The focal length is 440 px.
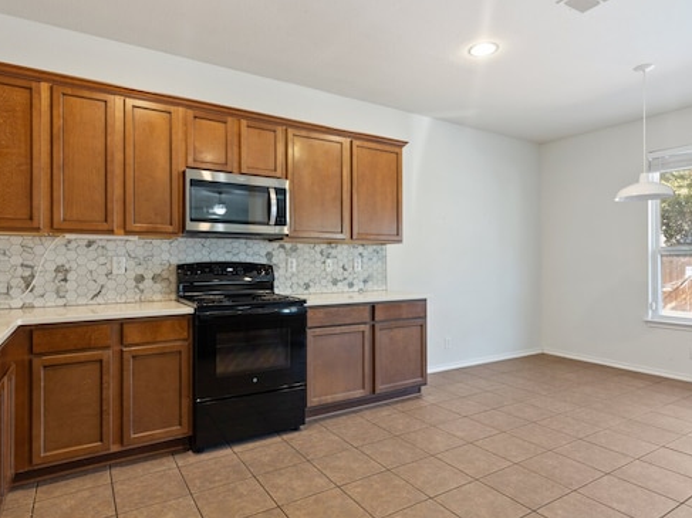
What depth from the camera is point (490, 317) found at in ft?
17.1

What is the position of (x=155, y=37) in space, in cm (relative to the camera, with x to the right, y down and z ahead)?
(-129, -150, 297)

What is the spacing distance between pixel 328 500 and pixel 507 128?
4.41m

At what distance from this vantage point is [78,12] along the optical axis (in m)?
2.67

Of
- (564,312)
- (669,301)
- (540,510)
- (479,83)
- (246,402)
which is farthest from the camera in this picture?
(564,312)

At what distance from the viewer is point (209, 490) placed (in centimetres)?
233

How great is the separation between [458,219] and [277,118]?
97.8 inches

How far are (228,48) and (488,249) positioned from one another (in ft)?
11.7

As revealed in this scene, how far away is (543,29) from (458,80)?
91 centimetres

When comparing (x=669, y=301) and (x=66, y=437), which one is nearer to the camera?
(x=66, y=437)

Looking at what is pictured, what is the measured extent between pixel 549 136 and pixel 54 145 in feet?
16.9

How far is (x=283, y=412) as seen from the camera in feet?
10.00

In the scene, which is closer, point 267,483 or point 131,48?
point 267,483

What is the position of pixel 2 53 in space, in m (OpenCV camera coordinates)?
(-2.10, -1.26, 2.69)

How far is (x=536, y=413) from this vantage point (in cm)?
346

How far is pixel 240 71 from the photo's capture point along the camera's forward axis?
3.53m

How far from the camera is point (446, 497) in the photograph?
2255mm

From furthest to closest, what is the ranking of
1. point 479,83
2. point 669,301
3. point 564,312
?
point 564,312 > point 669,301 > point 479,83

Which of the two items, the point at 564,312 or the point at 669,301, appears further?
the point at 564,312

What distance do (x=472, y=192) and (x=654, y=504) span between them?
138 inches

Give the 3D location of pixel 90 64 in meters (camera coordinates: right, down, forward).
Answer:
(-1.71, -1.31, 2.95)

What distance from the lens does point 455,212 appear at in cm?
492

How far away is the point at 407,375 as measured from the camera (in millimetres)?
3774
